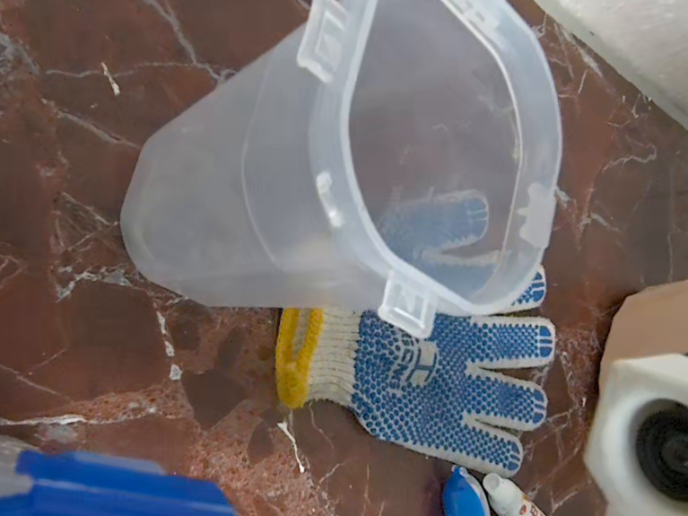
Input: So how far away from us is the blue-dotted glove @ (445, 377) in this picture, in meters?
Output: 0.343 meters, roughly.
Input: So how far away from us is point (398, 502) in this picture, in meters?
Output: 0.322 meters, roughly.
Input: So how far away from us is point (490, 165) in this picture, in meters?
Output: 0.183 meters, roughly.
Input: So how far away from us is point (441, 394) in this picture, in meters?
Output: 0.343 meters, roughly.
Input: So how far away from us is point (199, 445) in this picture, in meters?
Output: 0.247 meters, roughly.
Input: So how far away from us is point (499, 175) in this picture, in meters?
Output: 0.181 meters, roughly.
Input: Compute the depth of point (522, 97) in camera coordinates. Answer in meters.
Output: The depth is 0.178 meters.
